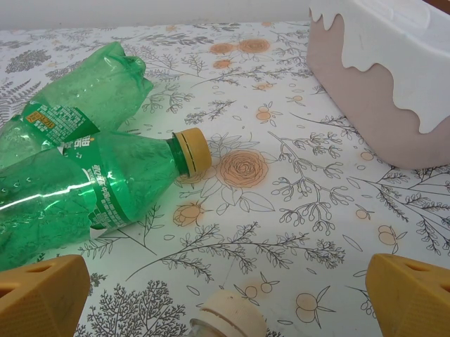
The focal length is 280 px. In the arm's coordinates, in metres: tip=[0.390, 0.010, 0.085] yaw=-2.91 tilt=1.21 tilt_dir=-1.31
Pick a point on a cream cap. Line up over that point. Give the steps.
Cream cap: pixel (228, 314)
Spot straight below the gripper: (235, 305)
Gap right in the image ≈ -0.003 m
Gap up in the image ≈ -0.004 m
Image right, in the arm's axes = (cos(yaw), sin(yaw)) = (cos(-2.91), sin(-2.91)) = (-0.973, -0.230)
Image up, in the arm's axes = (-sin(yaw), cos(yaw)) = (0.230, -0.973)
Move = gap right · image right + gap up · image up = -0.003 · (-0.973, -0.230) + (-0.004) · (0.230, -0.973) = (0.002, 0.005) m
Target = tip + move = (0.390, 0.010) + (0.002, 0.005) = (0.392, 0.015) m
Distance to move = √(0.002² + 0.005²) = 0.005 m
Lined up already (within 0.02 m)? 0.005 < 0.02, so yes
